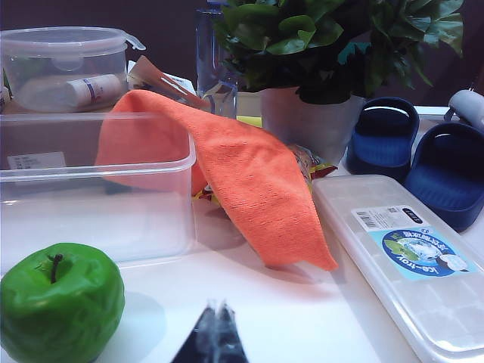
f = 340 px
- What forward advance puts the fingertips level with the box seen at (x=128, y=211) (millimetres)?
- For the fingertips to be even with the box seen at (x=128, y=211), the arm must advance 182 millimetres.
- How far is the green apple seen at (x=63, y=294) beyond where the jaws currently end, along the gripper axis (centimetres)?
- Along the tool axis, the green apple seen at (x=63, y=294) sits beyond the tool tip by 7.8 centimetres.
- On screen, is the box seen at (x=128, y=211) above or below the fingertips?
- In the photo, the box seen at (x=128, y=211) is above the fingertips.
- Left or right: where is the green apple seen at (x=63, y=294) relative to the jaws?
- With the gripper as reference, the green apple seen at (x=63, y=294) sits to the left.
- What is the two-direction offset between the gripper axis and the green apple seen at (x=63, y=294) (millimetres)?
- Aligning the claw with the green apple seen at (x=63, y=294) in the end effector's frame takes 104 millimetres left and 87 millimetres down.
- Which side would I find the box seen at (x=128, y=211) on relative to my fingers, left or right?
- The box seen at (x=128, y=211) is positioned to the gripper's left.
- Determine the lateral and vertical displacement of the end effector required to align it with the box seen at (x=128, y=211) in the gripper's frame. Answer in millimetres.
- The sideways and vertical offset from the gripper's axis to the box seen at (x=128, y=211) is 99 millimetres left and 102 millimetres down.
